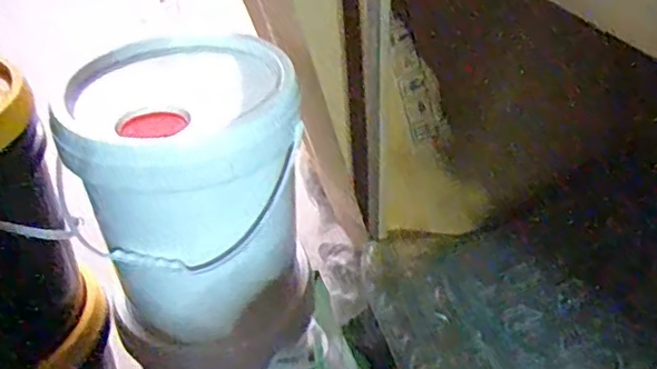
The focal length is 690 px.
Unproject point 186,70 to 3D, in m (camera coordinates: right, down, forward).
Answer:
(-0.204, -0.164, 0.986)

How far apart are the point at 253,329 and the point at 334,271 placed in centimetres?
19.6

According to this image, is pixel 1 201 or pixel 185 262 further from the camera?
pixel 1 201

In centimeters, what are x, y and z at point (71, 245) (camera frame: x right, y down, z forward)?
(-35.0, 8.3, 93.4)

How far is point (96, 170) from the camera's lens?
799 mm

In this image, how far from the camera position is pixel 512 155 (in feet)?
3.347

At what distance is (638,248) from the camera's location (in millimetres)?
900

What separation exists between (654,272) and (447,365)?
303 mm

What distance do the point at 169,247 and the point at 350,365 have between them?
0.606 meters

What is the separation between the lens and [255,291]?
0.975m

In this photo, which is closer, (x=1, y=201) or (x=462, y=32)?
(x=462, y=32)

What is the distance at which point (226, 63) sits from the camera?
994 mm

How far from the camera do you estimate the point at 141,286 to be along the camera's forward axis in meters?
0.941

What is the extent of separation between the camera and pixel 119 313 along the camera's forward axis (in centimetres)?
102.5

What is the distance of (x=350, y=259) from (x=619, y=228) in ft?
1.326

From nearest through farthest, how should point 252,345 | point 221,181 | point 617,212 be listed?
point 221,181
point 617,212
point 252,345

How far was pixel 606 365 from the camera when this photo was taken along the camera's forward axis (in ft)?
2.736

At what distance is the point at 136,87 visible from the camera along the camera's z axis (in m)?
1.004

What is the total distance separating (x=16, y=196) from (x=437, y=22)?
2.079ft

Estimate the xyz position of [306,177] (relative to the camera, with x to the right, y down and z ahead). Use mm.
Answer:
(-40, -13, 1256)

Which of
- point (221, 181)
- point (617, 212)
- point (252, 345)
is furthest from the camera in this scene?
point (252, 345)

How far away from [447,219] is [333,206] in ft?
0.830

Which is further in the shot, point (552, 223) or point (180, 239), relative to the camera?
point (552, 223)
